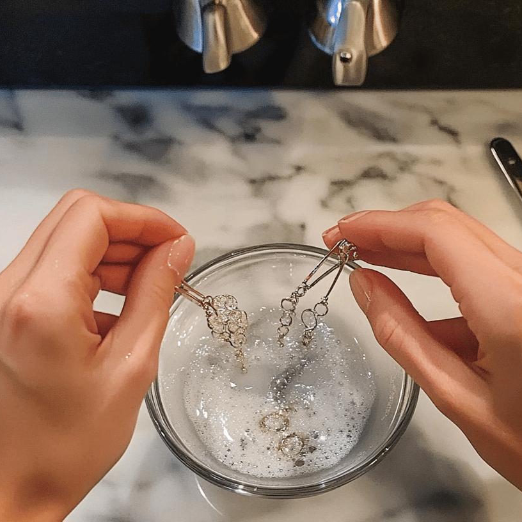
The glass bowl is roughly 11.5 cm across.
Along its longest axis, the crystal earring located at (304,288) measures 5.8 cm.
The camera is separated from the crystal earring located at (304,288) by 46.0 cm.
